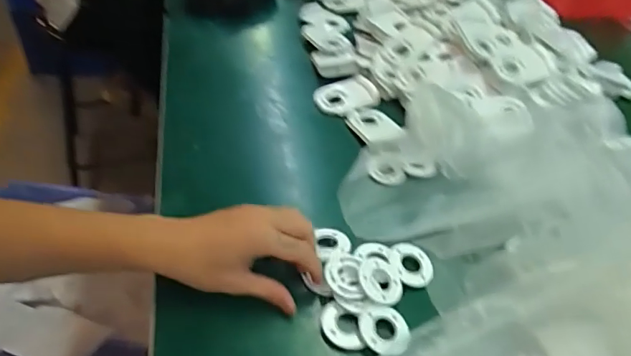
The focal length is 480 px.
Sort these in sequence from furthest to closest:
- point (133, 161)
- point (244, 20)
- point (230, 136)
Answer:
point (133, 161), point (244, 20), point (230, 136)

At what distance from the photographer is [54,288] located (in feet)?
3.618

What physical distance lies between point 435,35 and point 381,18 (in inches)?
3.72

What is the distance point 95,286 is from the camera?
1.130m

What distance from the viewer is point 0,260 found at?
0.391 metres

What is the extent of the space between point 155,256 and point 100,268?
0.174 ft

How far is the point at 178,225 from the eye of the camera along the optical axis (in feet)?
1.323

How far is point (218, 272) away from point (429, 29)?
0.519 metres

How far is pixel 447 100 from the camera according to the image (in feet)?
1.623

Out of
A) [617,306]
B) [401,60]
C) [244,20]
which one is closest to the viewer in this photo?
[617,306]

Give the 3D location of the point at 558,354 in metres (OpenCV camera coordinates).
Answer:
(0.199, 0.145, 0.394)

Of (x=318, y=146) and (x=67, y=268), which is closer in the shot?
(x=67, y=268)

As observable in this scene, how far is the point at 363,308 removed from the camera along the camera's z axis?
41.6cm

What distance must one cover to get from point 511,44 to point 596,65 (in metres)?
0.219

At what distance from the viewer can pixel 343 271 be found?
17.33 inches

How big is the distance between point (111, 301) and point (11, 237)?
2.703 ft

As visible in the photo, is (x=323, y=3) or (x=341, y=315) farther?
(x=323, y=3)

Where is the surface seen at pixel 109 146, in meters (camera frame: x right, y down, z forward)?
(-0.783, -0.118, 1.828)

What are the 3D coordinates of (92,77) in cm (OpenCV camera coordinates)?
(-88.2, -39.5, 190.3)

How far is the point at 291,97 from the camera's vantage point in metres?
0.662

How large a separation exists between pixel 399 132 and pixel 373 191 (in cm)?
10.3

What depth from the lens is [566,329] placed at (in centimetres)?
39.4

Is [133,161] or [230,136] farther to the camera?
[133,161]
